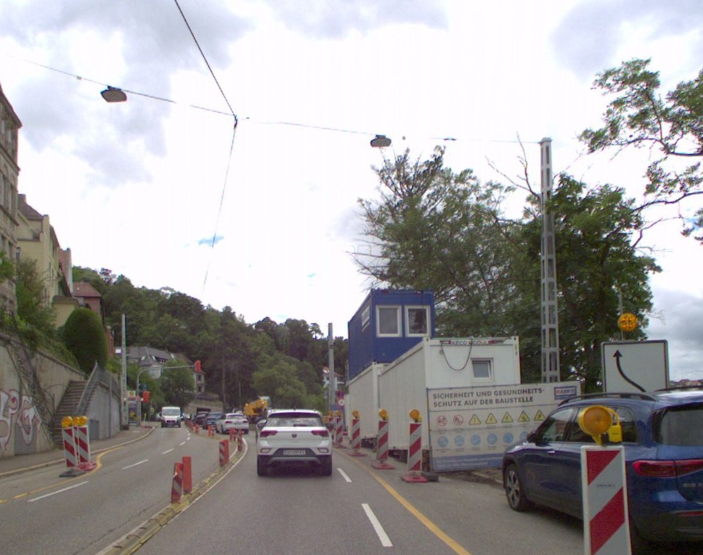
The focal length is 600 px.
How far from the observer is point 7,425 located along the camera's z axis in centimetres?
1866

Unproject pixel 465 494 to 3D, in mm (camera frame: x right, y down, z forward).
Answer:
(2007, 3792, 10310)

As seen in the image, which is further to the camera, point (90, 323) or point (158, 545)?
point (90, 323)

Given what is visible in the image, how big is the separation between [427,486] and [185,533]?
5891 mm

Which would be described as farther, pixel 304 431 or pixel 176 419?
pixel 176 419

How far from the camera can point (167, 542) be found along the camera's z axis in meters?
6.31

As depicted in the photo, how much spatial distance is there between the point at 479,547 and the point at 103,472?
12256mm

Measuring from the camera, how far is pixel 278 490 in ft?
35.2

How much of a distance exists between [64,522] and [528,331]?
1560 cm

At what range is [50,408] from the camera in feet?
90.3

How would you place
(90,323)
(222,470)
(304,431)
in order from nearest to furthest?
(304,431), (222,470), (90,323)

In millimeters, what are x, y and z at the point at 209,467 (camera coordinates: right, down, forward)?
(-3943, 5092, 15513)

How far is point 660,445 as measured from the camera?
5.71 meters

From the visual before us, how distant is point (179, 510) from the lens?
8388 millimetres

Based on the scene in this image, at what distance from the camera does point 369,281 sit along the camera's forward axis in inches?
1500

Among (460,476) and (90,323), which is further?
(90,323)

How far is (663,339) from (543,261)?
6494mm

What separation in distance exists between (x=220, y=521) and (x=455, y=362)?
29.2ft

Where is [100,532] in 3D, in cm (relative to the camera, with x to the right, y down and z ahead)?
(-324, 320, 697)

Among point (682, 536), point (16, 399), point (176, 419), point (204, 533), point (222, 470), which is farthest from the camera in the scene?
point (176, 419)

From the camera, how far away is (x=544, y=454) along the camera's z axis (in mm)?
7799

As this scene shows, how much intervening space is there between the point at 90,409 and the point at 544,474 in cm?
2749

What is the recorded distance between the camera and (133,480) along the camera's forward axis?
12.7 meters
